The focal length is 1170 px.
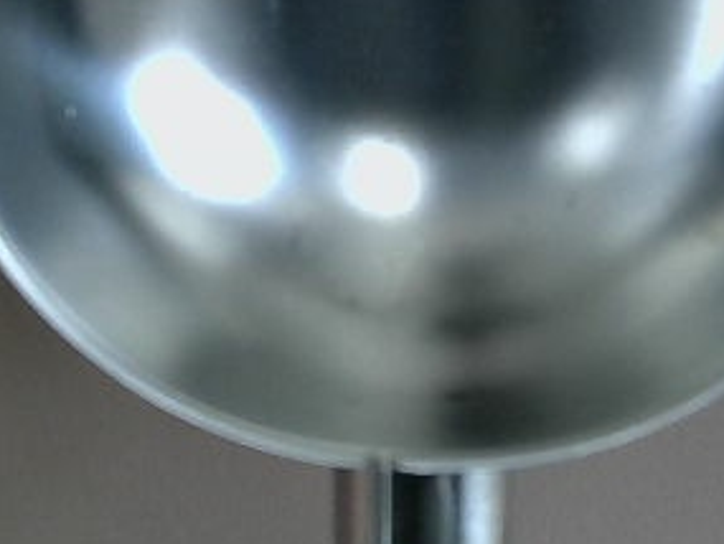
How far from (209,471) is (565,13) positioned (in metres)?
0.099

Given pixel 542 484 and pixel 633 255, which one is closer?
pixel 633 255

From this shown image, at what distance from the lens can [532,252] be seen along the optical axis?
124mm

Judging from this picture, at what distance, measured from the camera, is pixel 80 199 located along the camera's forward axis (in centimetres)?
11.6

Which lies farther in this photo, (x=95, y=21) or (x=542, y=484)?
(x=542, y=484)

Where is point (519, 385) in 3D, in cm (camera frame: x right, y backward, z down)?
(1.5, -11.5, 1.1)

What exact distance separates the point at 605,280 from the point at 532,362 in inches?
0.49

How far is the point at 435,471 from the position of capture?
0.340ft

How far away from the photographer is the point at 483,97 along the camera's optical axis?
0.424ft

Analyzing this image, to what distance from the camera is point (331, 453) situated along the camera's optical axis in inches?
4.16

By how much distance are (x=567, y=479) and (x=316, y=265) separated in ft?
0.292

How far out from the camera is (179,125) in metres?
0.124

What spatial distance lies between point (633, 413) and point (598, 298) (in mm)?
14

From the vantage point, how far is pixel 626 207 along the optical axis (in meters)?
0.124

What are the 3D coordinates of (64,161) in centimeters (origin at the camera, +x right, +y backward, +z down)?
(-3.0, -11.7, -1.1)

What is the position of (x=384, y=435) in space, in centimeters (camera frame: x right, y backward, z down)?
(0.2, -10.7, 1.5)

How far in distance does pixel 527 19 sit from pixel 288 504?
9.7cm

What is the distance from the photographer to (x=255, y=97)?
128 millimetres

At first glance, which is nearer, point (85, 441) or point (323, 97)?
point (323, 97)

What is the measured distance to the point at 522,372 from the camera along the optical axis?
11.6 centimetres

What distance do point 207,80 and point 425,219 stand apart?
0.028 metres
